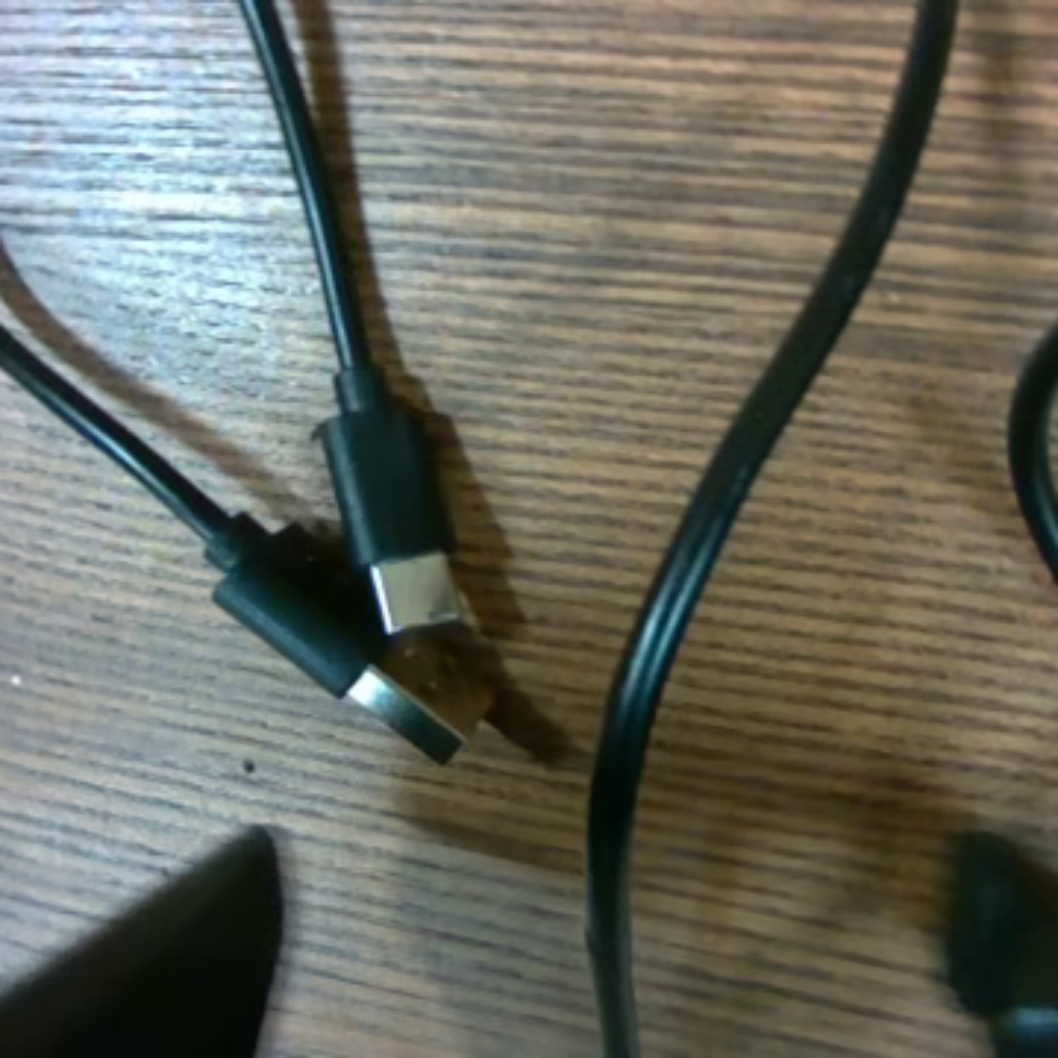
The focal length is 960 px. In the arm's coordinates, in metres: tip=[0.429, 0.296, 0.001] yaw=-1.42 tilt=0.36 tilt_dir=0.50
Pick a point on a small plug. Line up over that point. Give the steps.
Small plug: at (395, 524)
Where the gripper would land: (641, 837)
Offset right in the picture ≈ -0.025 m
Offset up in the picture ≈ 0.035 m
Picture right, in the arm's axes = (cos(yaw), sin(yaw)) = (cos(-1.42), sin(-1.42)) = (0.150, -0.989)
Picture up, in the arm's axes = (-sin(yaw), cos(yaw)) = (0.989, 0.150)
Move = offset right * picture right + offset up * picture up = -0.025 * (0.150, -0.989) + 0.035 * (0.989, 0.150) = (0.031, 0.030) m
New position = tip + move = (0.429, 0.296) + (0.031, 0.030) = (0.460, 0.326) m
Length of the move = sqrt(0.031^2 + 0.030^2) = 0.043 m
Lined up to begin with (within 0.02 m)? 0.043 >= 0.02, so no
